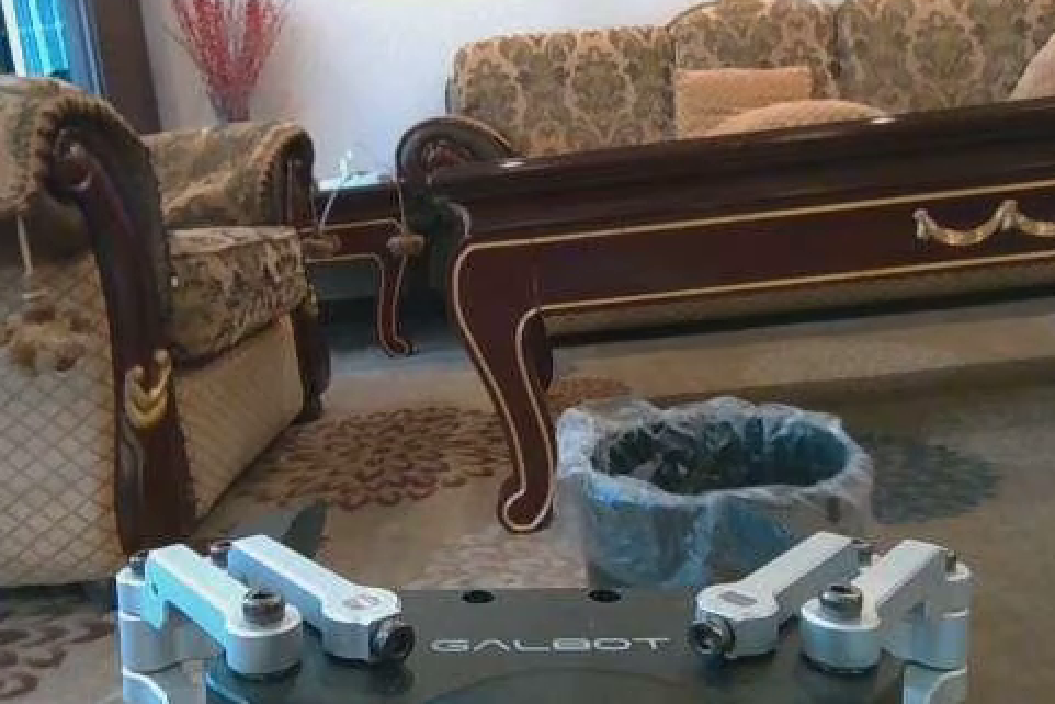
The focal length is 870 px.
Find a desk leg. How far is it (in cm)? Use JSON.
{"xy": [490, 284], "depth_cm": 116.0}
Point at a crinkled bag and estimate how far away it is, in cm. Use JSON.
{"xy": [740, 501], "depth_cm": 57.4}
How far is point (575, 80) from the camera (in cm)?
288.1
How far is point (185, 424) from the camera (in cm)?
125.8
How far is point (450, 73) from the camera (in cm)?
298.1
